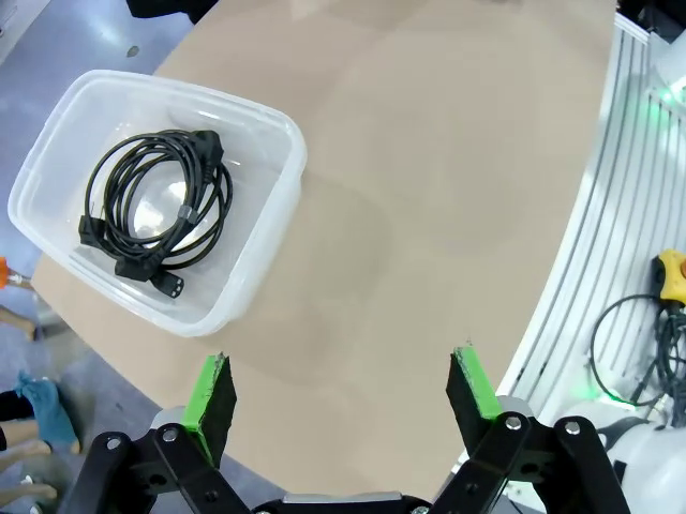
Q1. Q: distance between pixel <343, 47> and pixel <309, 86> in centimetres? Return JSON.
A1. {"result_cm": 7.9}

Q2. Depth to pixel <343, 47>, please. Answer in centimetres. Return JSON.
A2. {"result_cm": 46.8}

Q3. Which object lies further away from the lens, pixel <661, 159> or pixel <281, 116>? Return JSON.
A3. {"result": "pixel <661, 159>"}

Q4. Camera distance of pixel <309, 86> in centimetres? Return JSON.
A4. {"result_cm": 45.8}

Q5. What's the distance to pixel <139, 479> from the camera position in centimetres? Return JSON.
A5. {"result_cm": 8.5}

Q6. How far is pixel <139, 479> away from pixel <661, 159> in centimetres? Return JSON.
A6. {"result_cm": 87.3}

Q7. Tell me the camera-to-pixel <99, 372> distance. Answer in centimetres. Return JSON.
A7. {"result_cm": 129.5}

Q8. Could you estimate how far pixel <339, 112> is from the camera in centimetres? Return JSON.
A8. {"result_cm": 44.6}

